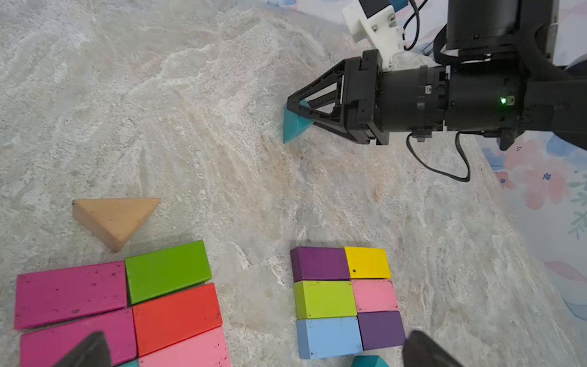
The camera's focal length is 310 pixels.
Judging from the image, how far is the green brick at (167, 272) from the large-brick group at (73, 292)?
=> Around 5.9 cm.
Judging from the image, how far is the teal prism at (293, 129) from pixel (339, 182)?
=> Around 8.4 cm.
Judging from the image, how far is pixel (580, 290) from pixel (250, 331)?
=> Around 65.5 cm.
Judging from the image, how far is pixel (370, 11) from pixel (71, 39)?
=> Around 28.1 cm.
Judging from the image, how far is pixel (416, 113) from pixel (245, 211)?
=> Around 17.9 cm.
